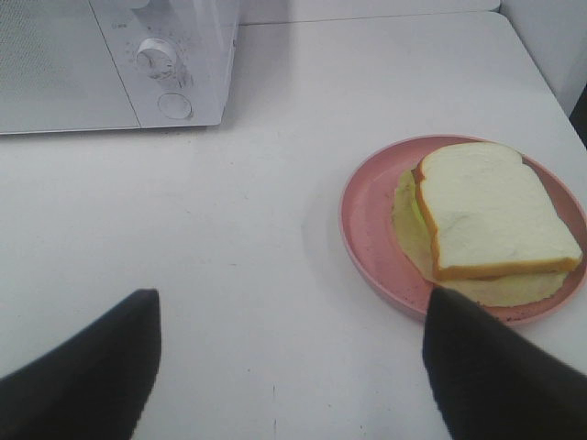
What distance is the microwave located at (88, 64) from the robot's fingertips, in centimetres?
43.2 centimetres

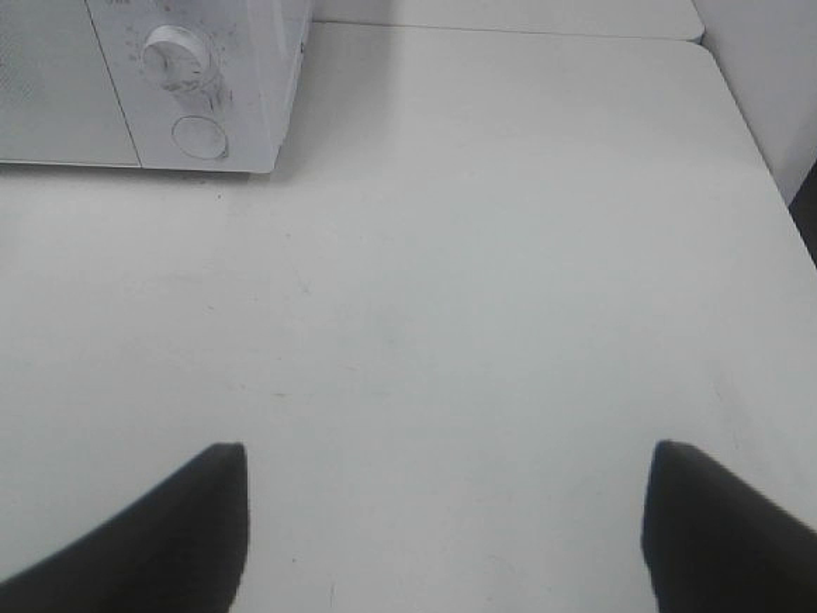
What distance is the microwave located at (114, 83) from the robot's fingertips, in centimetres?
42.8 centimetres

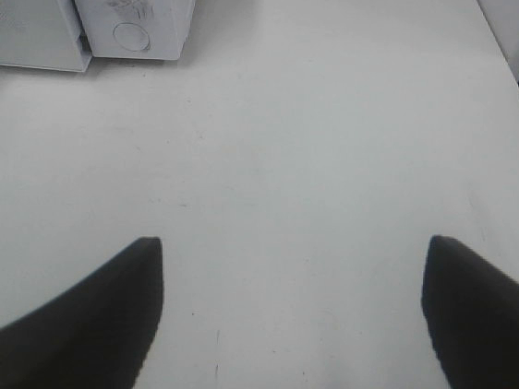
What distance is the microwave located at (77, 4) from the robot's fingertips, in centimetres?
42.9 centimetres

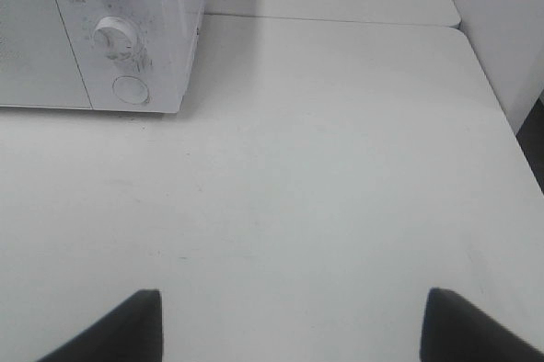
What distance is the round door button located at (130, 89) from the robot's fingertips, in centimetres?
42.5 centimetres

